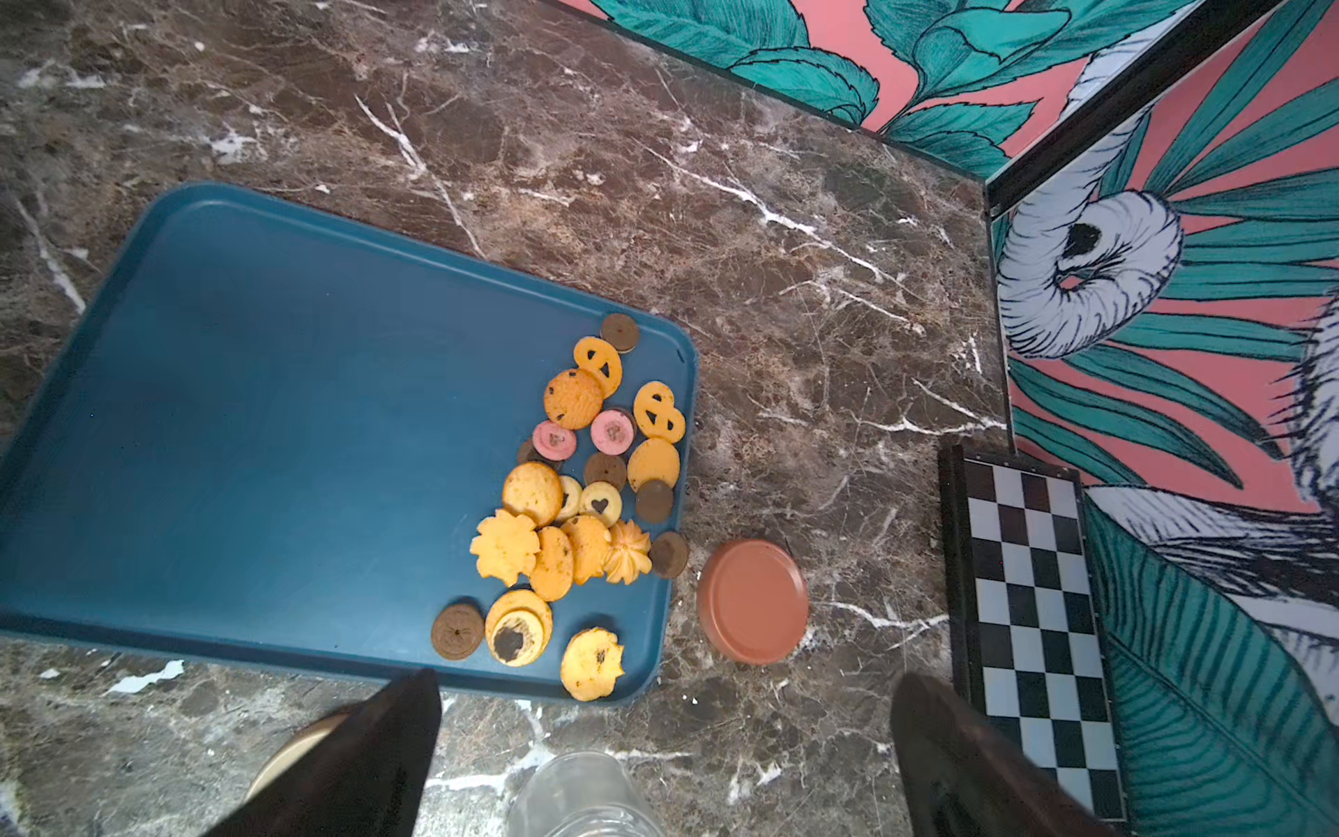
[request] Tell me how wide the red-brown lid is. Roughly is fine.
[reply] 0.09 m
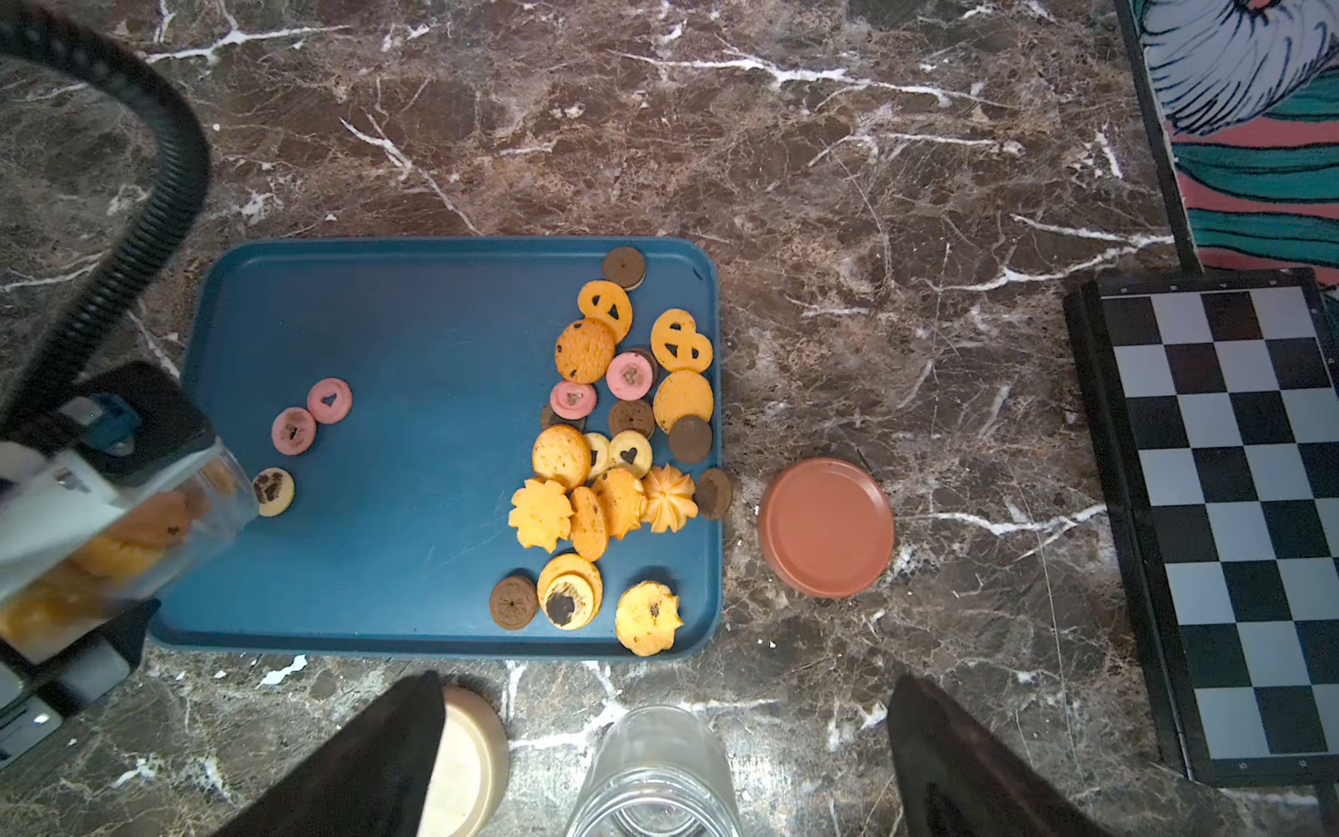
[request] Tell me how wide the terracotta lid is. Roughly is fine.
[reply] 0.08 m
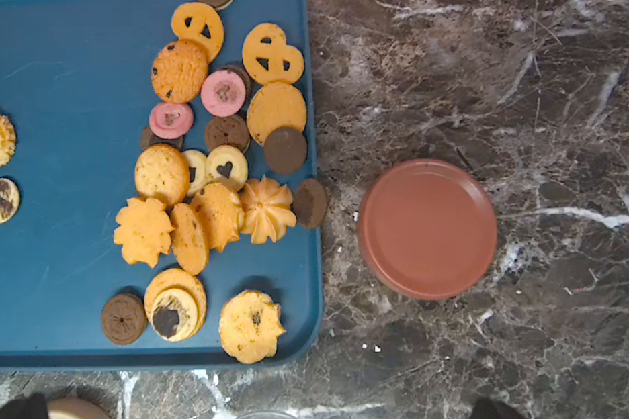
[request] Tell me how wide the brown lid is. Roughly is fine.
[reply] 0.08 m
